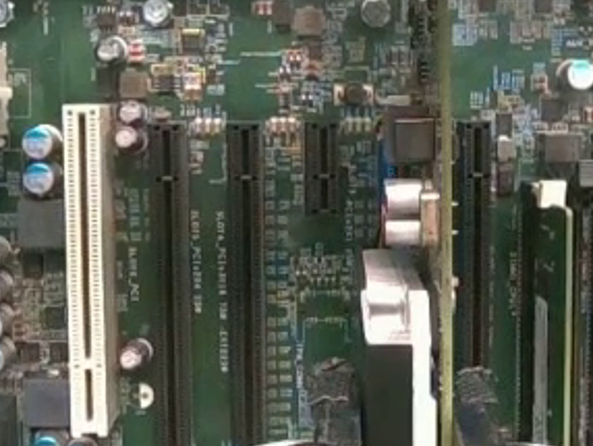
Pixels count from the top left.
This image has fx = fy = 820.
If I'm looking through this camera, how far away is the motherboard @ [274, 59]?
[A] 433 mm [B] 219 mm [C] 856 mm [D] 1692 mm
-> B
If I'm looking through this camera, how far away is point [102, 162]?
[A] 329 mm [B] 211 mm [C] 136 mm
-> B
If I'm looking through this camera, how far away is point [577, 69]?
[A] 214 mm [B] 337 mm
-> A
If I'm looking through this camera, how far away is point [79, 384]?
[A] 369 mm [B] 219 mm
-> B
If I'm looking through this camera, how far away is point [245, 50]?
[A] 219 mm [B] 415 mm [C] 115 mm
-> A
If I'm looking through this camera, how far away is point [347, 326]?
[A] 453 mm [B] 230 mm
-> B
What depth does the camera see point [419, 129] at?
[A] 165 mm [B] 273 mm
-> A
